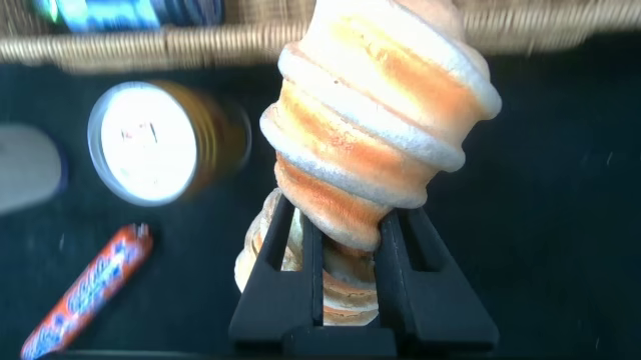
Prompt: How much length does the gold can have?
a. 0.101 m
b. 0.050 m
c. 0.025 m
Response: a

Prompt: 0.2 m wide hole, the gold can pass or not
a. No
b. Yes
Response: b

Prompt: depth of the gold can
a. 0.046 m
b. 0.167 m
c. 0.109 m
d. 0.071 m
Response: b

